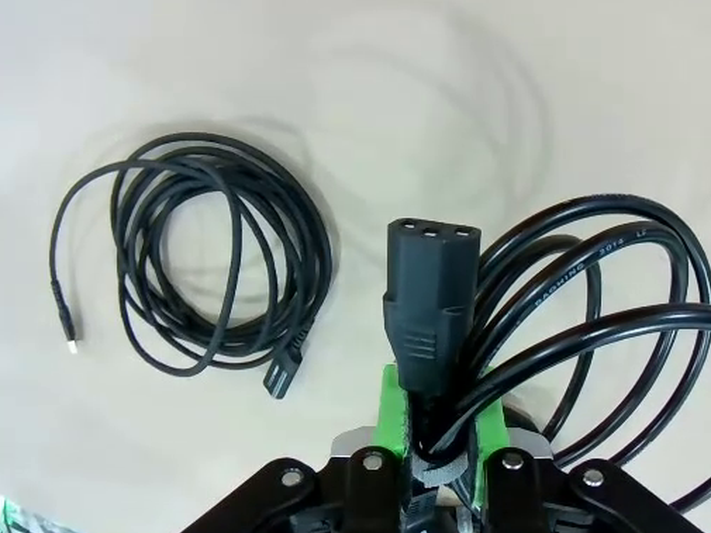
> What would you say the width of the three-hole connector at column 424, row 293 is? Tell me briefly.
Somewhere near 2.2 cm.
> Depth to the small plug at column 283, row 373, please. Answer in a sentence.
The small plug at column 283, row 373 sits about 29.1 cm away.
> If you stretched a string from the small plug at column 283, row 373 straight to the three-hole connector at column 424, row 293, how long would it be? Answer in a sentence.
It comes to 19.8 cm.
